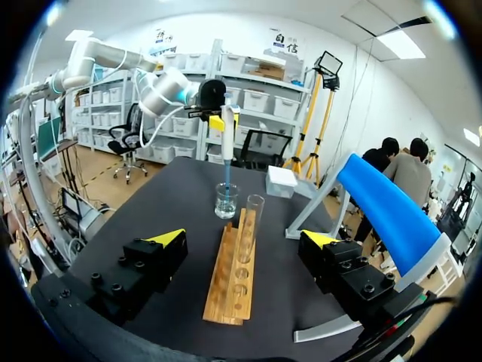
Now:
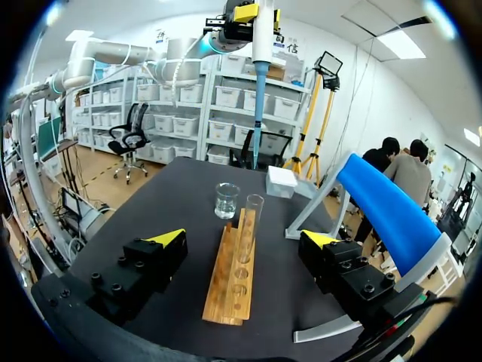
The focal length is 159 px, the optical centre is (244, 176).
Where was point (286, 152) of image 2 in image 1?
[286, 152]
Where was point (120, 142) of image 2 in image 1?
[119, 141]
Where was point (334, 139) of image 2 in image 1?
[334, 139]
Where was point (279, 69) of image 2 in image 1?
[279, 69]
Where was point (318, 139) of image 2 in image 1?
[317, 139]
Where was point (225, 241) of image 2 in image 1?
[225, 241]
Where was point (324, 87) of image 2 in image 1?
[324, 86]
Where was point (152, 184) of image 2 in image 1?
[152, 184]
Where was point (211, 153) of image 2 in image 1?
[211, 153]
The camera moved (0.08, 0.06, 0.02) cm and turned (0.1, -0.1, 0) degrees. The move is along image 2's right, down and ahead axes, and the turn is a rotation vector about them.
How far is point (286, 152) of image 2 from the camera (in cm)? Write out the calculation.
Match in image 1: (286, 152)
Lens distortion: small
Without the rotation = (286, 152) rotated by (-0.1, 0.1, 0) degrees = (286, 152)
Shift in x = 286 - 286 = 0 px, too small to triangulate
Depth: about 201.5 cm
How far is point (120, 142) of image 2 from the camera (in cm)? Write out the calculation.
Match in image 1: (119, 141)
Lens distortion: too large to triangulate
Depth: about 150.0 cm
